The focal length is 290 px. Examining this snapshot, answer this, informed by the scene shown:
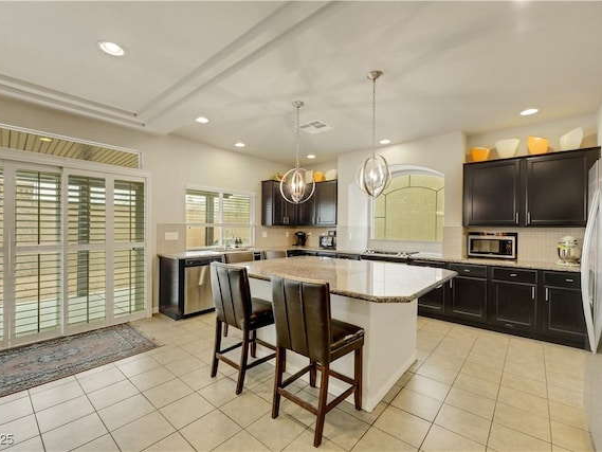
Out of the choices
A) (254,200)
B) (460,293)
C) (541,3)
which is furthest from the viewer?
(254,200)

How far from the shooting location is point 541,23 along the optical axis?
2066mm

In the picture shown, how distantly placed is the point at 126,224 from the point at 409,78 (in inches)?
153

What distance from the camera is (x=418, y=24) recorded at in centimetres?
204

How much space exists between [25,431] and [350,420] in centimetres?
217

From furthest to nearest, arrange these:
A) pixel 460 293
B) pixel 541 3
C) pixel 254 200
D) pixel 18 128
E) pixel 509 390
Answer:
pixel 254 200
pixel 460 293
pixel 18 128
pixel 509 390
pixel 541 3

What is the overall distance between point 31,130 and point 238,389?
3.60 meters

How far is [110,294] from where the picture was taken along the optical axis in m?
3.75

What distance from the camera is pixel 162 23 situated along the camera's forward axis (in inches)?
79.2

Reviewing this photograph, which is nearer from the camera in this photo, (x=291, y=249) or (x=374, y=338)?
(x=374, y=338)

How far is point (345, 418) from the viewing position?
205 cm

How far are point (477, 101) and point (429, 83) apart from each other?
82 cm

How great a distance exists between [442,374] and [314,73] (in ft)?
9.83

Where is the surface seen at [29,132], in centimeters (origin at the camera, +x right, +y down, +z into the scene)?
(-309, -106, 316)

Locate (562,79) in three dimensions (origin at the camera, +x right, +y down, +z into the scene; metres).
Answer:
(2.48, -1.39, 2.82)

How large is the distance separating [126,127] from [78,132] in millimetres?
561

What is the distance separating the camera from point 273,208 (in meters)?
5.77

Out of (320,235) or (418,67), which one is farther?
(320,235)

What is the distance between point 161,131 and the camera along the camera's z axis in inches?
159

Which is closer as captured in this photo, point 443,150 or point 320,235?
point 443,150

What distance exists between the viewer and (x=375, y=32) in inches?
83.2

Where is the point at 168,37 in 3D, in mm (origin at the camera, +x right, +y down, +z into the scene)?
(-1007, -1430, 2154)

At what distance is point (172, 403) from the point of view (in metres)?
2.15
